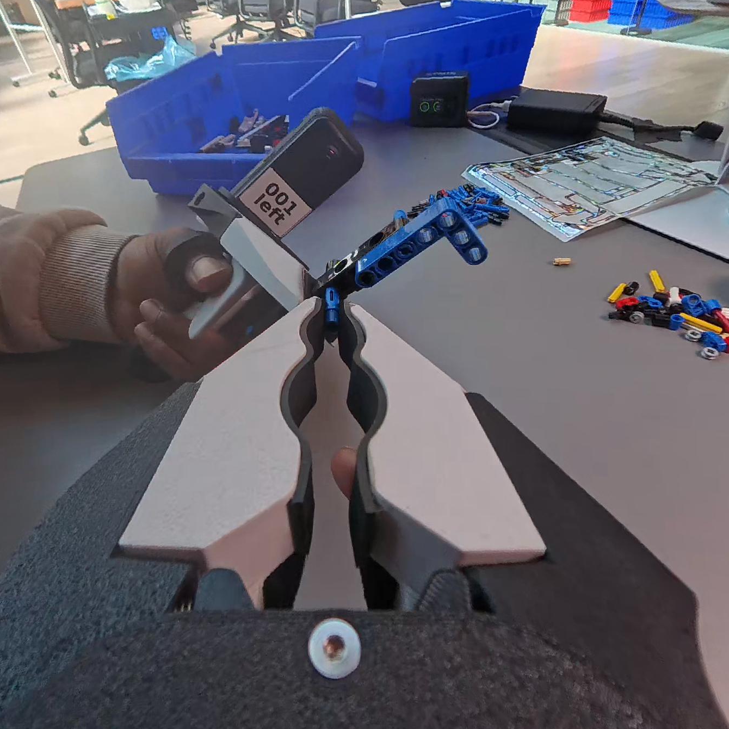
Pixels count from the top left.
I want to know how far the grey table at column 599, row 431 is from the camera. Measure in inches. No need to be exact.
10
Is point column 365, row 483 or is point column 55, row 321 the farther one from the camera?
point column 55, row 321
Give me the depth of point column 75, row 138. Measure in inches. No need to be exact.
111
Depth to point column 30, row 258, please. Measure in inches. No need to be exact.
11
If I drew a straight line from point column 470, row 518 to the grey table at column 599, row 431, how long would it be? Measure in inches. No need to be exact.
8
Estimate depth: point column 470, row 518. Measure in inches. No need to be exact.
3
